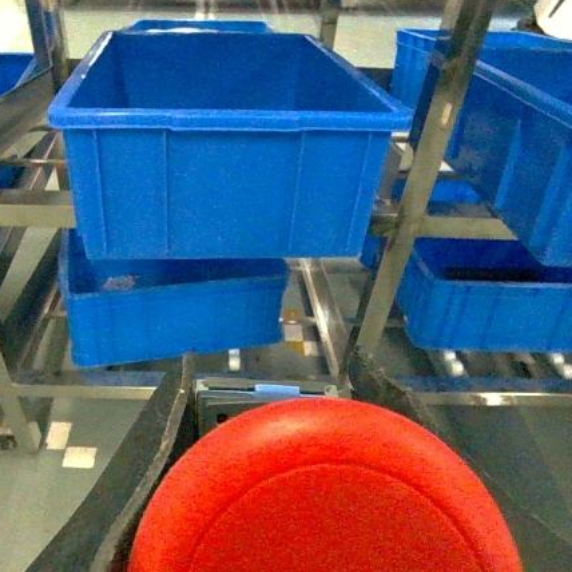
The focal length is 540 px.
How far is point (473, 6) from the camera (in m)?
0.574
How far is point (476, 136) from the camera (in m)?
0.784
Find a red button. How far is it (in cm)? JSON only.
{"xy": [329, 505], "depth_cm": 5.8}
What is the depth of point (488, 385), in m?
1.020
